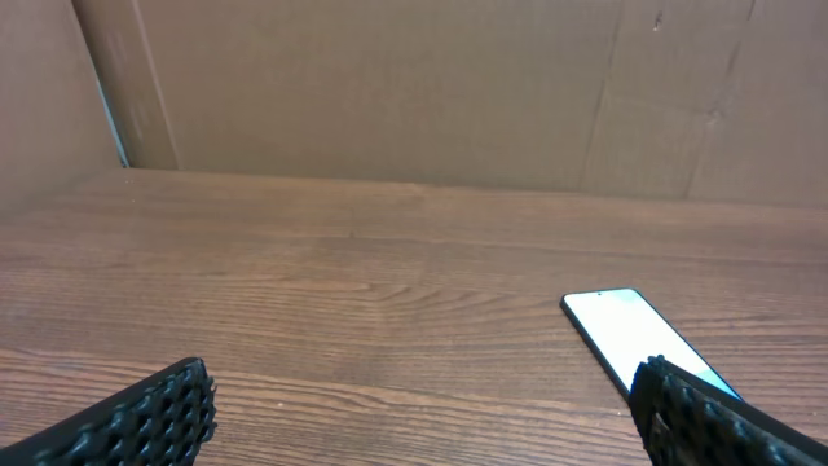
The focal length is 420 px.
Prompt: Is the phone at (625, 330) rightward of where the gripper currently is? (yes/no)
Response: Yes

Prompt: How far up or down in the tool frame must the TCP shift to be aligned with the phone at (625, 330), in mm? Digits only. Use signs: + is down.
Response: 149

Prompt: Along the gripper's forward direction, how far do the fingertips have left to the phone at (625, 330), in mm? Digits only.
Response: 201

